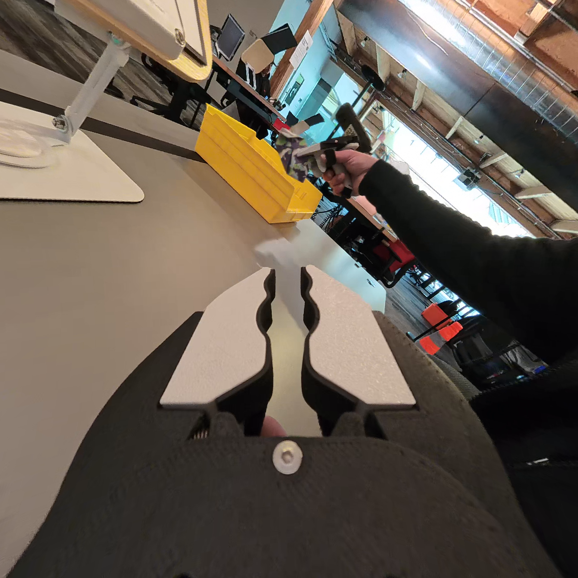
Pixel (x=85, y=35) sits 3.156 meters from the camera.
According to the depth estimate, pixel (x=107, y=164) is 0.325 meters from the camera.
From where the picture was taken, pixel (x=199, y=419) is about 0.060 meters away.
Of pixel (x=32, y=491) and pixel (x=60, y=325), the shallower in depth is pixel (x=32, y=491).
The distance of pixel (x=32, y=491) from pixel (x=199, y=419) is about 0.130 meters.
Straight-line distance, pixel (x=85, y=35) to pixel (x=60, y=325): 5.110 meters.
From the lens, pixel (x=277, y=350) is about 0.287 meters away.
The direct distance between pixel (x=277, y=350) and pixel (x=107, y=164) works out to 0.334 meters.
